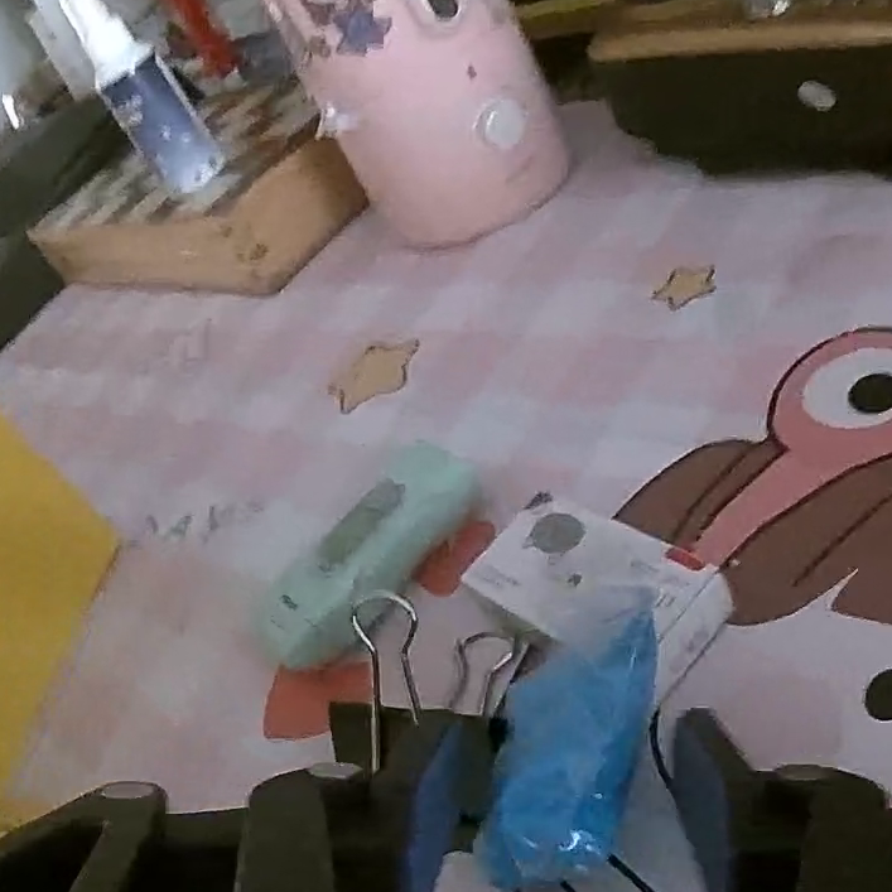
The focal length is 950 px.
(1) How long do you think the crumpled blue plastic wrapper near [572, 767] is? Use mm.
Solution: 49 mm
